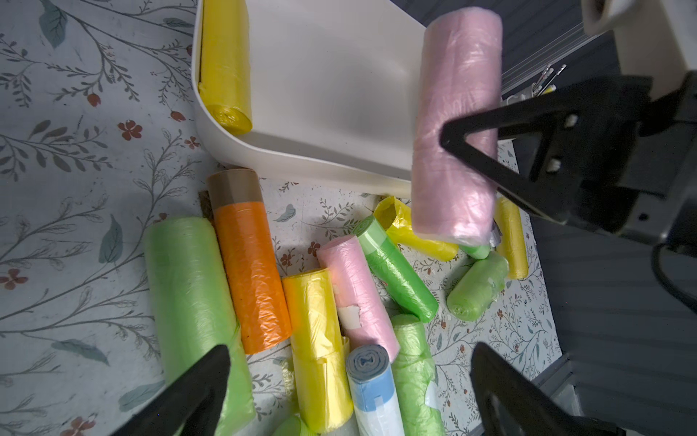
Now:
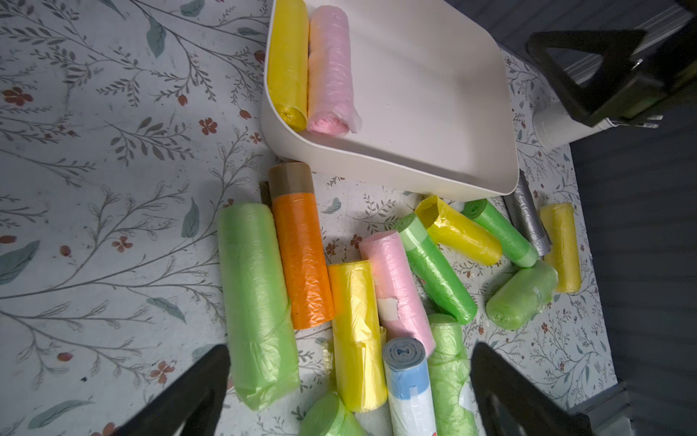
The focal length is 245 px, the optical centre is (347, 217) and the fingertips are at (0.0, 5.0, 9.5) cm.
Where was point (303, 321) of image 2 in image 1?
[255, 344]
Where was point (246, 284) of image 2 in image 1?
[182, 312]
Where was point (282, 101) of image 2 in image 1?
[219, 101]
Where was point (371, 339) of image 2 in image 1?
[333, 352]
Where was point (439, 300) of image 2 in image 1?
[401, 301]
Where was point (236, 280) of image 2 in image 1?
[170, 308]
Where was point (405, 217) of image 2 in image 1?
[364, 219]
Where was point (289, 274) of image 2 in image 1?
[236, 294]
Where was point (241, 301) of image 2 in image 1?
[177, 332]
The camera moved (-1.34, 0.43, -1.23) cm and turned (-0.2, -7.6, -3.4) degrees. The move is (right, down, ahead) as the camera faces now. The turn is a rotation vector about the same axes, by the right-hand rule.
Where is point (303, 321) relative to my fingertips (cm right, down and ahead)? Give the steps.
Match in image 1: (255, 344)
Lens distortion: small
Without the rotation = (255, 344) rotated by (0.2, 7.6, 3.4) degrees = (284, 333)
Disparity in x = 284 - 303 = -19 px
Pixels from centre = 284 - 347 = -63 px
Depth = (focal length × move right - pixels from centre × move ahead) / disparity = (245 × (-1.34) - (-63) × (-1.23)) / (-19) = (-328.3 - 77.49) / (-19) = -405.79 / (-19) = 21.4 cm
Right of the camera ≈ -3.9 cm
Down from the camera ≈ 8.5 cm
From the fingertips = (right, down, depth) - fingertips = (-3.9, 8.5, 21.4) - (0.0, 5.0, 9.5) = (-3.9, 3.5, 11.9) cm
Would closing now pinch that exact spot? no
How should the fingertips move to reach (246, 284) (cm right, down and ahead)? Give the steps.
Match in image 1: (182, 312)
Lens distortion: small
Without the rotation = (182, 312) rotated by (0.2, 7.6, 3.4) degrees = (221, 296)
Disparity in x = 221 - 246 = -25 px
Pixels from centre = 221 - 347 = -126 px
Depth = (focal length × move right - pixels from centre × move ahead) / disparity = (245 × (-1.34) - (-126) × (-1.23)) / (-25) = (-328.3 - 154.98) / (-25) = -483.28 / (-25) = 19.3 cm
Right of the camera ≈ -8.1 cm
Down from the camera ≈ 4.9 cm
From the fingertips = (right, down, depth) - fingertips = (-8.1, 4.9, 19.3) - (0.0, 5.0, 9.5) = (-8.1, -0.1, 9.8) cm
Would closing now pinch that exact spot? no
